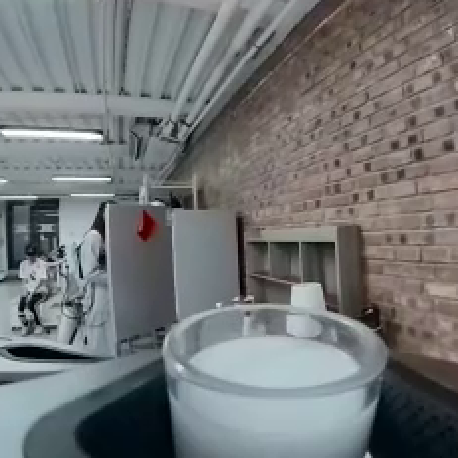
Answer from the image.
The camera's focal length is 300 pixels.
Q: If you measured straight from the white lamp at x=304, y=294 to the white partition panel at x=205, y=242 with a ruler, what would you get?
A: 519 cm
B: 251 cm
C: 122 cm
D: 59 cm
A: C
